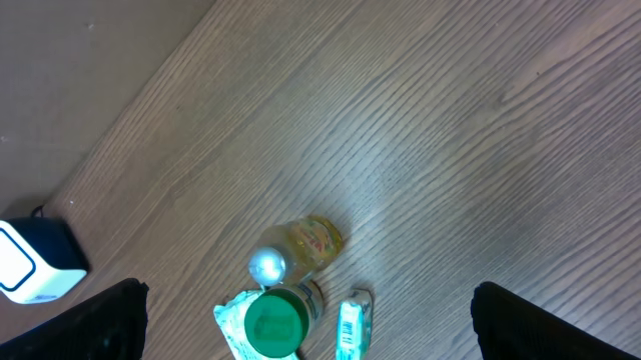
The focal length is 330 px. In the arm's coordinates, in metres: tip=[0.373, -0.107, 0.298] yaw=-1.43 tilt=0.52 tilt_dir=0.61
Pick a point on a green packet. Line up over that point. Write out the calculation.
Green packet: pixel (355, 313)
Where the gripper would land: (383, 216)
Offset right in the image ≈ -0.025 m
Offset up in the image ≈ -0.099 m
Image right, in the arm's axes = (cos(yaw), sin(yaw)) = (cos(-1.43), sin(-1.43)) = (0.140, -0.990)
Image up, in the arm's axes = (-sin(yaw), cos(yaw)) = (0.990, 0.140)
Move = offset right × image right + offset up × image up = -0.025 × (0.140, -0.990) + (-0.099) × (0.990, 0.140) = (-0.102, 0.011) m
New position = tip + move = (0.373, -0.107) + (-0.102, 0.011) = (0.271, -0.096) m
Distance to move = √((-0.102)² + 0.011²) = 0.103 m
Lined up before moving (within 0.02 m)? 0.103 ≥ 0.02, so no
